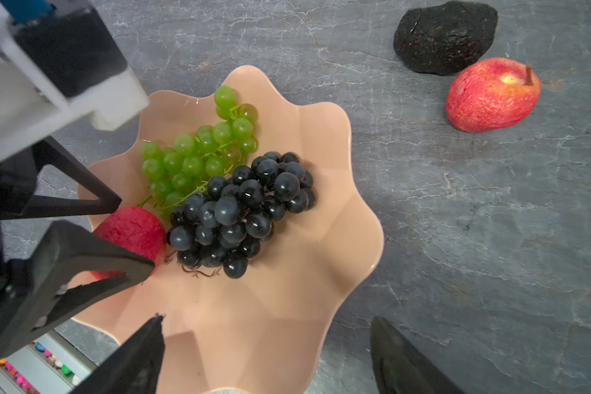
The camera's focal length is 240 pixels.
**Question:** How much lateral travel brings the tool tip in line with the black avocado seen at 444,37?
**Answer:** right: 6.5 inches

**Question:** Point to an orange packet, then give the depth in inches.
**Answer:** not found

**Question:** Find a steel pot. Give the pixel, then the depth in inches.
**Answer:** not found

